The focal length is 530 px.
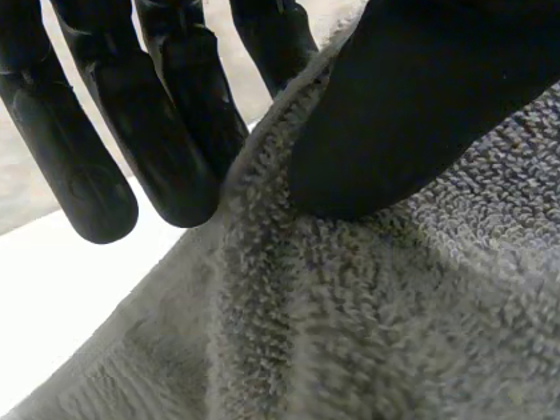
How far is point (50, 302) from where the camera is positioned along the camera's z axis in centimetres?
32.5

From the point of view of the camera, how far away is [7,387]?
0.826ft

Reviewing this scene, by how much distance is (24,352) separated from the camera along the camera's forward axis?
0.277 meters

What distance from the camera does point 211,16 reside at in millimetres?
547

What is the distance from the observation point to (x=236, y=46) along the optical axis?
567mm

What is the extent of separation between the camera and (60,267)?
14.61 inches

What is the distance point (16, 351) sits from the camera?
11.08 inches
